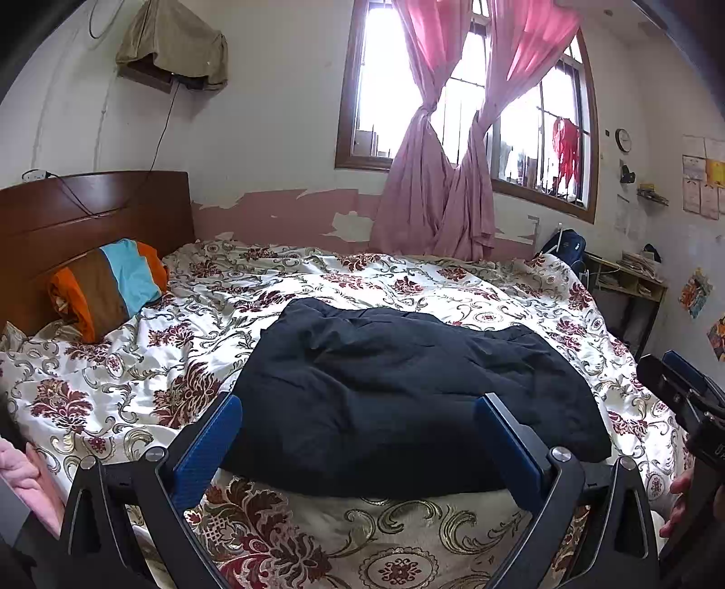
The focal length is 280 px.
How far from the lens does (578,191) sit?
4.406 feet

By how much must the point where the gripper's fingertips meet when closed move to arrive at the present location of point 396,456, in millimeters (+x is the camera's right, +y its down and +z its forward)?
(39, 107, 124)

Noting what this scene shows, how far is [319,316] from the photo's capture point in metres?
0.427

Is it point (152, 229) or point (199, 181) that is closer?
point (152, 229)

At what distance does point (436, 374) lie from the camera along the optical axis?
1.073 feet

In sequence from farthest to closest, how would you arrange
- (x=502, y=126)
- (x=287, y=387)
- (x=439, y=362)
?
(x=502, y=126)
(x=439, y=362)
(x=287, y=387)

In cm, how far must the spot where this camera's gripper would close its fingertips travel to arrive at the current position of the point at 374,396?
18.6

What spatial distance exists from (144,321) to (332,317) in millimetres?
628

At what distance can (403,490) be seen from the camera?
259 mm

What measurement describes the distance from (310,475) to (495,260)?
159.8cm

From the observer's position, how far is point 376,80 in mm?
1142

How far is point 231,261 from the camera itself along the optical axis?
1.187m

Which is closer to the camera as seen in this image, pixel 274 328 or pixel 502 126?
pixel 274 328

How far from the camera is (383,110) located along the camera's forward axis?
1.232 meters

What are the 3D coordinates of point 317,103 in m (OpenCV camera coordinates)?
(-0.216, -1.136, 1.174)

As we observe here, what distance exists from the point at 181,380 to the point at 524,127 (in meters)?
2.049

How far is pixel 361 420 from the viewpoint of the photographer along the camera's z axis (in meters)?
0.281

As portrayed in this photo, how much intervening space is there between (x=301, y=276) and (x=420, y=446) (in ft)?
2.319

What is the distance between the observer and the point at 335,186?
1.375 metres

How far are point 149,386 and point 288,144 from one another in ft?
4.429

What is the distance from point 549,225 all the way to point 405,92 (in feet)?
3.900

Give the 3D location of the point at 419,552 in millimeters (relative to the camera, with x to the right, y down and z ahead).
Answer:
(68, 260, 219)

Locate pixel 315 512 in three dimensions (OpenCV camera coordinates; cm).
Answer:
(-4.9, 22.5, 26.0)

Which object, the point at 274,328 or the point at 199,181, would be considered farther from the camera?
the point at 199,181

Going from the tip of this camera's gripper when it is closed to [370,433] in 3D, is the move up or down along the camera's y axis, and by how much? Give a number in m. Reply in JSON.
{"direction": "down", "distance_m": 0.085}

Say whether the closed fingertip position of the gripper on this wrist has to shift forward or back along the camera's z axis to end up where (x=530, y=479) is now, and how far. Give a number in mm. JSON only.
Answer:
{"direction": "back", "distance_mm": 70}

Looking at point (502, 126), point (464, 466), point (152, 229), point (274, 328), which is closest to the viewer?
point (464, 466)
